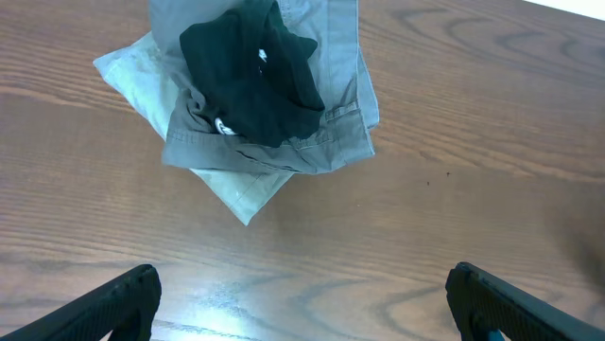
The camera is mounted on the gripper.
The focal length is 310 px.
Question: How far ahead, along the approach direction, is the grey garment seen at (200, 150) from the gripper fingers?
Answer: 9.8 inches

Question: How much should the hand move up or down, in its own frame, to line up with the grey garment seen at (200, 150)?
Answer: down: 2.3 inches

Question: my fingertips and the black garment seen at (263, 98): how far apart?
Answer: 10.8 inches

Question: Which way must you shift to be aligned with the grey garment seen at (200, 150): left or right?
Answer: left

